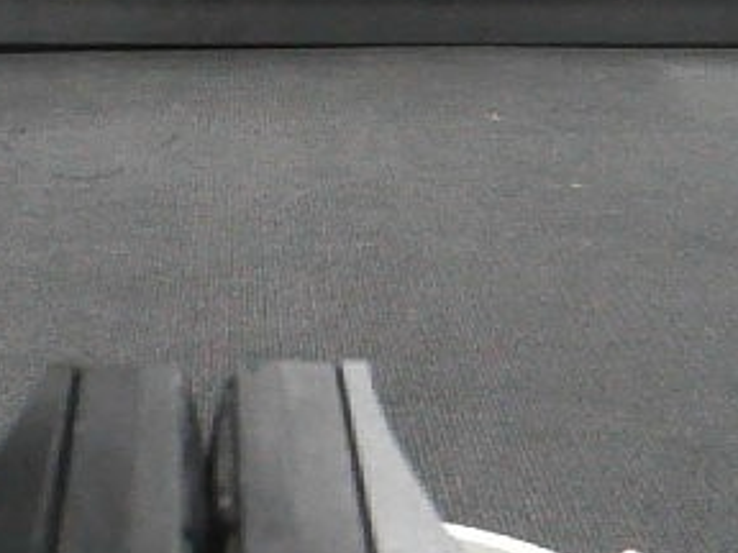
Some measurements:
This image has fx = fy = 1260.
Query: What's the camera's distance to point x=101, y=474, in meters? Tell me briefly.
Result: The range from the camera to point x=101, y=474 is 0.09 m.
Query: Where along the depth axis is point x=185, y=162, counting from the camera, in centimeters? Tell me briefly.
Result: Relative to the camera, point x=185, y=162 sits at a depth of 70 cm.
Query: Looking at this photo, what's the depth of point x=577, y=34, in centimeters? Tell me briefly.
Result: Point x=577, y=34 sits 96 cm from the camera.
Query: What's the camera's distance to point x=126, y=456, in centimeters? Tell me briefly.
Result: The depth of point x=126, y=456 is 9 cm.
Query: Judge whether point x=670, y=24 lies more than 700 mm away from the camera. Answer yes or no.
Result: yes
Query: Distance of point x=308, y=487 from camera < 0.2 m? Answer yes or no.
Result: yes
